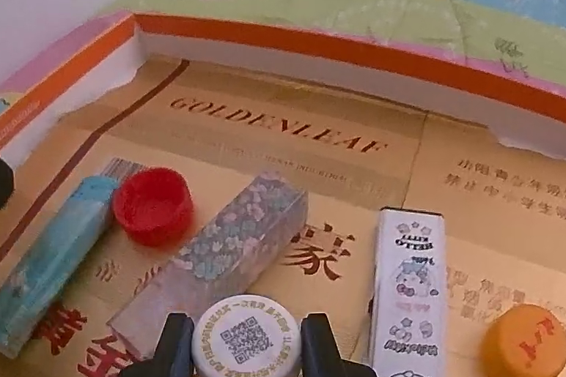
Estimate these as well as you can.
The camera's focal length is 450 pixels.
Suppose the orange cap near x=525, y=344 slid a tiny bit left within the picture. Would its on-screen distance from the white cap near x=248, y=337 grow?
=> no
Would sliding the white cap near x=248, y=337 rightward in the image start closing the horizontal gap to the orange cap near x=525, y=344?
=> yes
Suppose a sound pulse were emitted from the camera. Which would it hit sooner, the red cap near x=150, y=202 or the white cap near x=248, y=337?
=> the white cap
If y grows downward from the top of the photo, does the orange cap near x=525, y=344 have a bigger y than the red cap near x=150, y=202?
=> yes
